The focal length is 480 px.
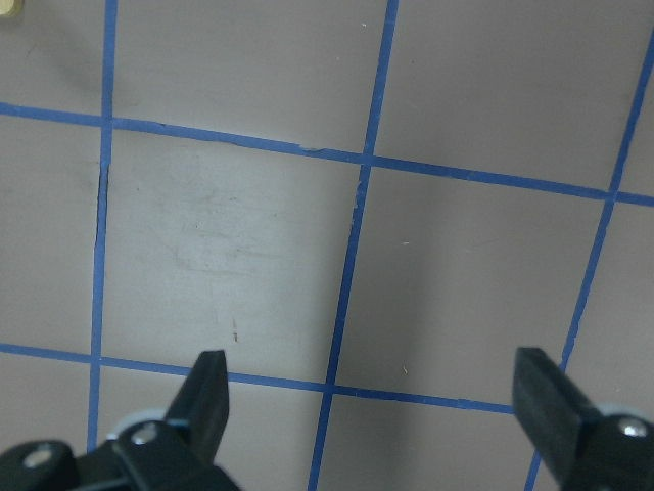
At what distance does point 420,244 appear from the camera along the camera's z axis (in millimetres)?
467

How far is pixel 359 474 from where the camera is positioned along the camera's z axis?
52.2 centimetres

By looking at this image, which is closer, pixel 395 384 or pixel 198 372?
pixel 198 372

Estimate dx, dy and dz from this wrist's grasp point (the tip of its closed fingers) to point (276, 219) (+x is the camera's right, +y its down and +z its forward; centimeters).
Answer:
(-6.8, -6.2, 29.8)

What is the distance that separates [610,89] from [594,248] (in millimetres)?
150

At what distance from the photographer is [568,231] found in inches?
18.42

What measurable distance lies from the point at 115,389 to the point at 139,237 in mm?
164

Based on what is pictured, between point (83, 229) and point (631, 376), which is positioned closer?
point (83, 229)

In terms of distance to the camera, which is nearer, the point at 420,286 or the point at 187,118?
the point at 187,118

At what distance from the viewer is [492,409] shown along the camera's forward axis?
0.509m

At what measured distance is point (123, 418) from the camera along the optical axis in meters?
0.496

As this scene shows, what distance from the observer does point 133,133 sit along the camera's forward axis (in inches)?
17.17

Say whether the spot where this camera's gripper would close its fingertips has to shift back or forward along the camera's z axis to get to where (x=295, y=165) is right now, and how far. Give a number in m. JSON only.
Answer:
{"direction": "forward", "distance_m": 0.287}

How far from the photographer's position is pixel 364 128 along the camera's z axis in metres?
0.441

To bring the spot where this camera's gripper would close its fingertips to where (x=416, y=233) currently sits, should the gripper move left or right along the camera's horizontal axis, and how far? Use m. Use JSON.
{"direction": "right", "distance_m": 0.067}

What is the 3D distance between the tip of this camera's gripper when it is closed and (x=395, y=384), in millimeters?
361

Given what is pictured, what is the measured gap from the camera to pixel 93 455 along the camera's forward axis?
0.102 metres

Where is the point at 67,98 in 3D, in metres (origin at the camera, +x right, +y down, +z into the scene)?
(-0.240, -0.130, 0.428)

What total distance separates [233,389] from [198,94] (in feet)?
0.960

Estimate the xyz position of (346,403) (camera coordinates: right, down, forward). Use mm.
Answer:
(12, 168, 503)

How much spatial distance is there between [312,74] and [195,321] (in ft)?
0.864

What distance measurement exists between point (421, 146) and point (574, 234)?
0.176 m

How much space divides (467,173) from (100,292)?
0.373 m

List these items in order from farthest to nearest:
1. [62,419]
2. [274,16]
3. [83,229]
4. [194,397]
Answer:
1. [62,419]
2. [83,229]
3. [274,16]
4. [194,397]

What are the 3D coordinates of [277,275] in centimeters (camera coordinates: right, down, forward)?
(-5.7, 3.1, 47.0)

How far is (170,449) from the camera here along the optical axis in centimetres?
9.5

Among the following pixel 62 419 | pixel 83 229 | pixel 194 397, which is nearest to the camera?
pixel 194 397
